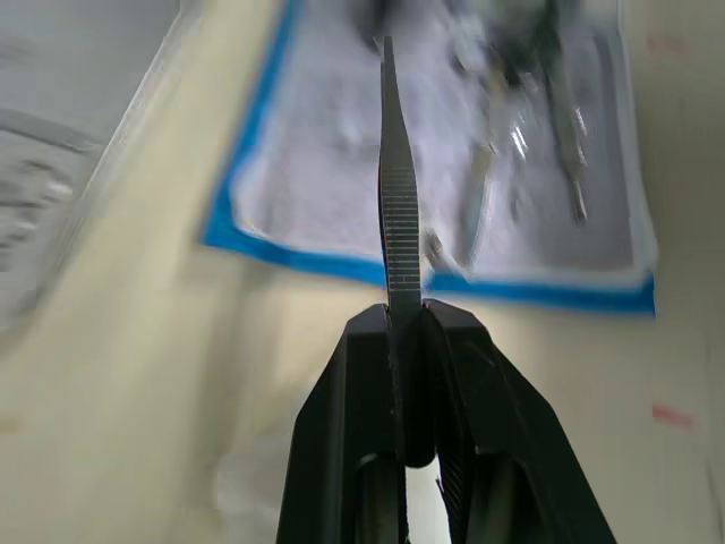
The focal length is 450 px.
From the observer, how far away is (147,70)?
0.751ft

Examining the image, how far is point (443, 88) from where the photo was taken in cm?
21.8

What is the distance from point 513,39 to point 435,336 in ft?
0.680

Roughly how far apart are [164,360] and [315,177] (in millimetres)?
98

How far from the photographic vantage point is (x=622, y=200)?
0.196 m

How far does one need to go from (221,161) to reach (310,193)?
0.149 feet

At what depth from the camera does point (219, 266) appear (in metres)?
0.184

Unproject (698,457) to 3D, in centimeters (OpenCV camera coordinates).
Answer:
(12.2, 6.8, 16.1)

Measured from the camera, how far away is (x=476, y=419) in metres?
0.062

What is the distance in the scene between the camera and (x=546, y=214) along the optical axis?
192mm

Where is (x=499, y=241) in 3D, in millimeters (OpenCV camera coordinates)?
(57, -12, 187)

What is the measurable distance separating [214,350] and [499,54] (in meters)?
0.196

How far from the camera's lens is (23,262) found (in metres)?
0.187

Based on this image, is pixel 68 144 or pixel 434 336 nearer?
pixel 434 336

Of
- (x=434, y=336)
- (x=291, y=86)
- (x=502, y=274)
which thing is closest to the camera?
(x=434, y=336)

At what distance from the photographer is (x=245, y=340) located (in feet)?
0.568
